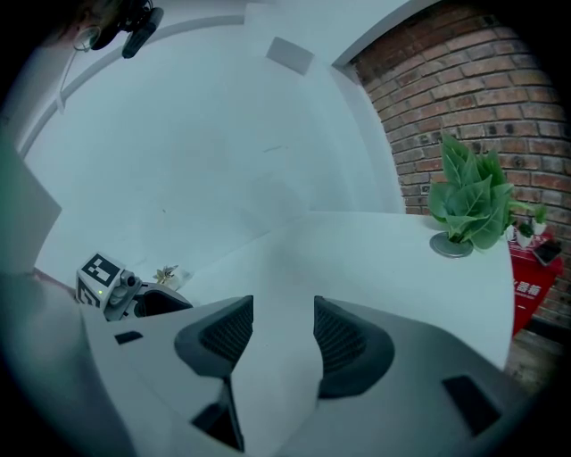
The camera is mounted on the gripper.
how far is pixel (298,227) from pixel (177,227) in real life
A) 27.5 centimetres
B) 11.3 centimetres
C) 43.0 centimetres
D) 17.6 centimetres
C
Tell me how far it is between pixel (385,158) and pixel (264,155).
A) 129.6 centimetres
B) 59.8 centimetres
B
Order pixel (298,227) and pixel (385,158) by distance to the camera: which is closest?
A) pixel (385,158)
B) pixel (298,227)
B
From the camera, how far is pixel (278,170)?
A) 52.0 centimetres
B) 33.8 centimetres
A
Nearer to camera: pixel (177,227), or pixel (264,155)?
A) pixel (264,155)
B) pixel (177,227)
B
